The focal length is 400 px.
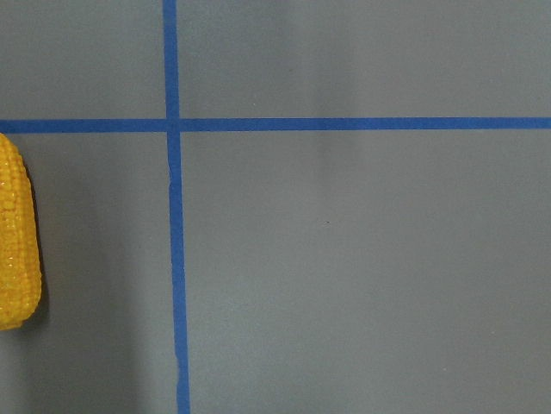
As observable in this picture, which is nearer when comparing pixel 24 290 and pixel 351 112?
pixel 24 290

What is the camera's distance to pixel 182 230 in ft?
1.027

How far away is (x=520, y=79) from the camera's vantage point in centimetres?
34.5

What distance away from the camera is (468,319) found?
352 millimetres

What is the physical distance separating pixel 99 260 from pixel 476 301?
320mm

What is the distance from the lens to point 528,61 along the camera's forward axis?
34.5cm

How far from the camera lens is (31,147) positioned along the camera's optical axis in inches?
11.54

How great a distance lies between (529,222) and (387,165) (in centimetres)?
14.3

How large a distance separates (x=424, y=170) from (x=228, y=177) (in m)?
0.165

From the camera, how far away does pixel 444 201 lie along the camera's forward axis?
13.48 inches

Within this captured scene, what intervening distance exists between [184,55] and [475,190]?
0.267 meters

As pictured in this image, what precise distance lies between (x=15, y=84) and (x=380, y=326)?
34.3cm

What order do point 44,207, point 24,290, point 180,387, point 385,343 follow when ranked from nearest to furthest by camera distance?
point 24,290 → point 44,207 → point 180,387 → point 385,343

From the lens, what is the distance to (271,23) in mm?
312

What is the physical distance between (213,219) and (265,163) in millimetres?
61

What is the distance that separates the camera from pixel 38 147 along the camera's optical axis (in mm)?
294

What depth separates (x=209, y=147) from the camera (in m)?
0.312

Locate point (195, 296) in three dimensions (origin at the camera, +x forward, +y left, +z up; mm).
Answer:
(317, 64, -72)

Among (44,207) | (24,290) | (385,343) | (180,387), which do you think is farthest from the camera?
(385,343)

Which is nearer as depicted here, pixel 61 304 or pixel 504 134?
pixel 61 304

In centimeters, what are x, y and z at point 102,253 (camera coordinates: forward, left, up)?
(30.5, 13.3, -3.7)

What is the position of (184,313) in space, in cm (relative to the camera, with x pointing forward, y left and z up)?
(31.7, 7.3, -8.6)
